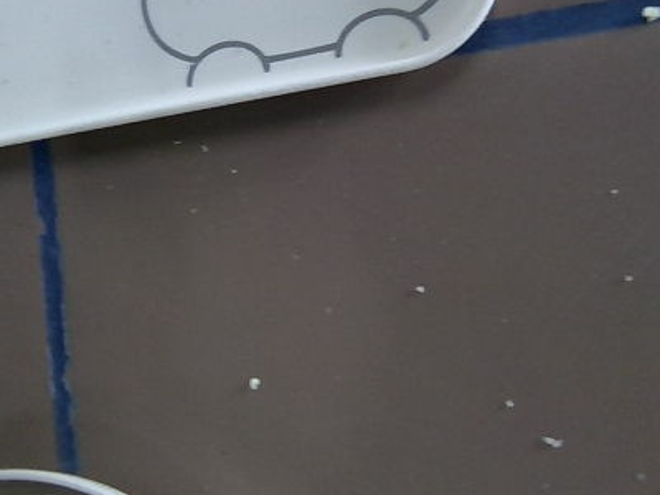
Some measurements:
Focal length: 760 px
Q1. Please determine whether the point at (657, 268) is closer to the camera than the point at (32, 47).
A1. yep

Q2. At what distance from the camera does the point at (449, 249) appear (centimetres)?
A2. 25.8

Q3. Estimate the distance from the camera to the point at (452, 147). In centimetres, please.
A3. 25.4

Q4. What is the Euclidean distance between the point at (32, 47) and the point at (452, 147) (centimetres)?
A4. 16.7

Q5. Work out how far the point at (344, 391) is from the camera's viewpoint. In centimetres, please.
A5. 27.2

